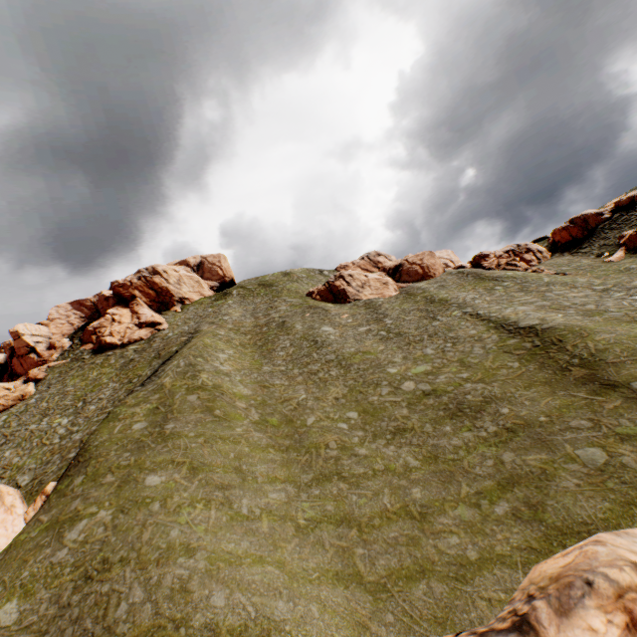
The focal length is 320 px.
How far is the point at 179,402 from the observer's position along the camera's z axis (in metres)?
27.9

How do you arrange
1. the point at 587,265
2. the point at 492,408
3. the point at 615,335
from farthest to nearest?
the point at 587,265, the point at 615,335, the point at 492,408

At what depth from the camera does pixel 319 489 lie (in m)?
19.2

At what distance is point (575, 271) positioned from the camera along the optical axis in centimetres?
4328

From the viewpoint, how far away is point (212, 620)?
450 inches

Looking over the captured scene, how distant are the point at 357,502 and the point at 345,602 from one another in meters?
5.44

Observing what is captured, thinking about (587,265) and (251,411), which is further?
(587,265)

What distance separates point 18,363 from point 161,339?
26387 millimetres

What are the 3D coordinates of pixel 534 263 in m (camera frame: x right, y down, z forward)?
(35.94, -9.17, 52.88)

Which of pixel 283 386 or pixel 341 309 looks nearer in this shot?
pixel 283 386

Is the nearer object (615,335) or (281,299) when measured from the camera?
(615,335)

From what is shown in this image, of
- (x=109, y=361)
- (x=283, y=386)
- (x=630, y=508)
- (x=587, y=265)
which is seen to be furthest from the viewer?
(x=109, y=361)

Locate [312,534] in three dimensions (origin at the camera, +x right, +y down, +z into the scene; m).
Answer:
(-0.33, 10.90, 16.03)

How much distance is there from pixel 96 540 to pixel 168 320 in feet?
166

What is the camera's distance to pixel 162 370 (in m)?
35.3

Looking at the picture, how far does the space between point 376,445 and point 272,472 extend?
732cm

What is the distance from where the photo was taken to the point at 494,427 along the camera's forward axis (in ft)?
67.0

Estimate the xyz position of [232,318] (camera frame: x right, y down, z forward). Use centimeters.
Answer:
(-1531, -9, 5666)

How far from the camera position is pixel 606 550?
10.9 metres

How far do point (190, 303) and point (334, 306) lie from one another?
32.9 metres

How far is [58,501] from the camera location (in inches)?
786

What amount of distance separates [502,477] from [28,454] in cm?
4543

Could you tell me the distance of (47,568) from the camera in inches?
584
